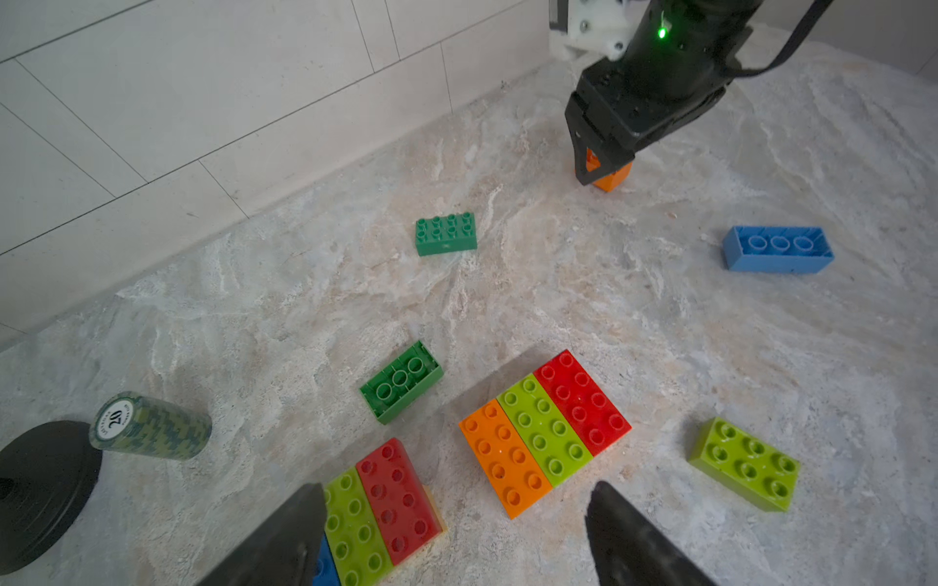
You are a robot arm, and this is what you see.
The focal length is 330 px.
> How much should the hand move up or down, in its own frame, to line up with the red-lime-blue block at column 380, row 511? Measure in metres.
down 0.112 metres
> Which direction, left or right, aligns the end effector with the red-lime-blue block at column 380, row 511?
left
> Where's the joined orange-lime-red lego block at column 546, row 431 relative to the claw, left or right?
right
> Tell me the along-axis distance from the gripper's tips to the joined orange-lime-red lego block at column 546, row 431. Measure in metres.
0.094 metres
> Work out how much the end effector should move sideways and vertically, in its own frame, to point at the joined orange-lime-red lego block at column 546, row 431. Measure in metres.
right 0.059 metres; down 0.077 metres
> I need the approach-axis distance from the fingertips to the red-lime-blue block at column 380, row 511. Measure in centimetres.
6.7 centimetres
